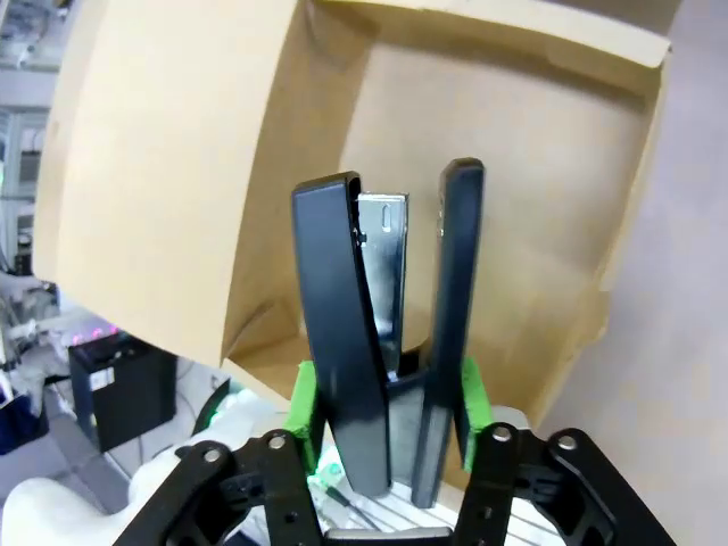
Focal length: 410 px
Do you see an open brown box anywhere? yes
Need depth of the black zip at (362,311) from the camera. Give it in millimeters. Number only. no black zip visible
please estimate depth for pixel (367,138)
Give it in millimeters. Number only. 268
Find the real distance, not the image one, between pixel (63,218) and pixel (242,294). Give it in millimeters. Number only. 169
